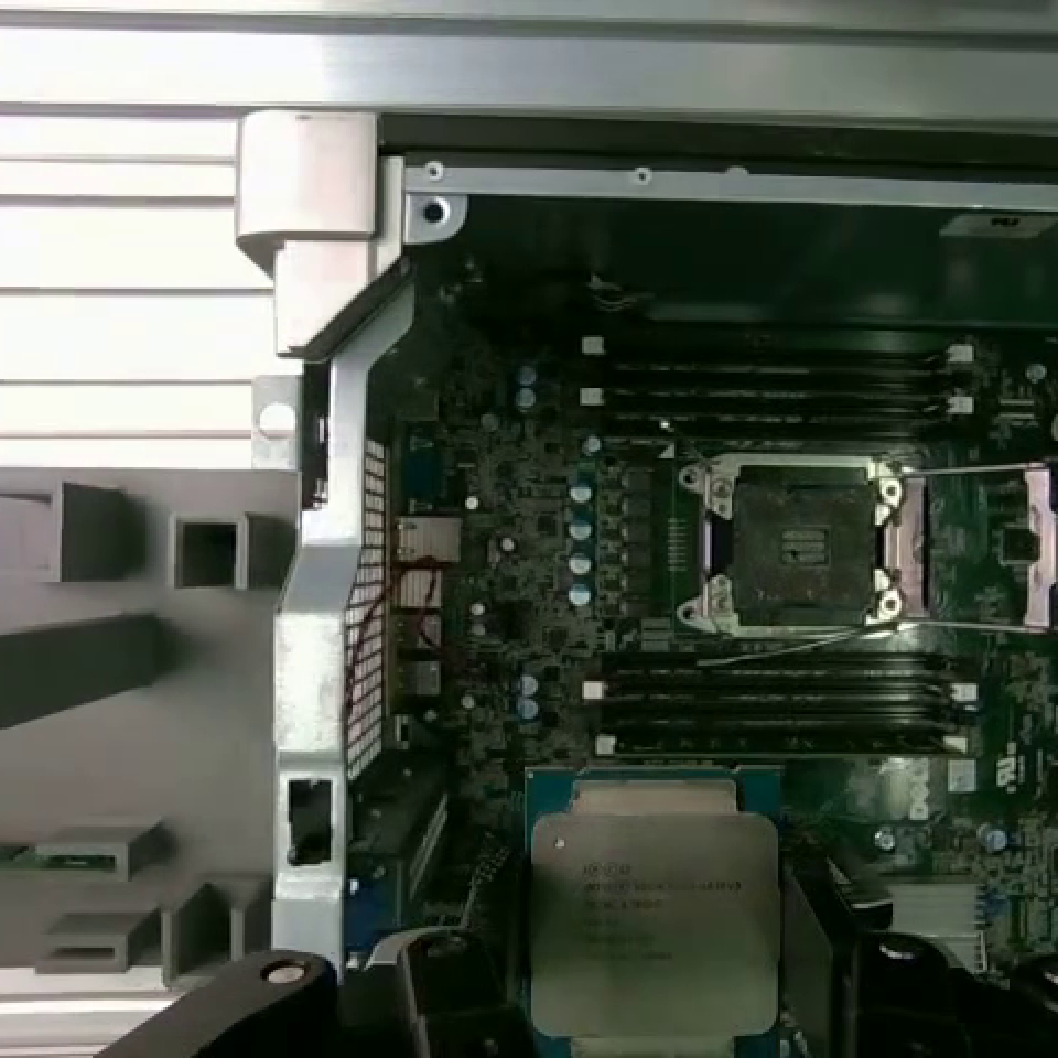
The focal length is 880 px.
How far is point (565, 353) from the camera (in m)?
0.357
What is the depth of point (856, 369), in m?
0.361
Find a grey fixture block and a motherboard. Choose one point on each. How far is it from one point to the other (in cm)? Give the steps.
Grey fixture block: pixel (87, 942), depth ≈ 33.9 cm
Motherboard: pixel (827, 560), depth ≈ 35.9 cm
Difference in the image plane ≈ 33.0 cm
Depth difference = 35.9 − 33.9 = 2.0 cm
Total distance = √(difference in the image plane² + depth difference²) = √(33.0² + 2.0²) = 33.1 cm
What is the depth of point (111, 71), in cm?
37.1
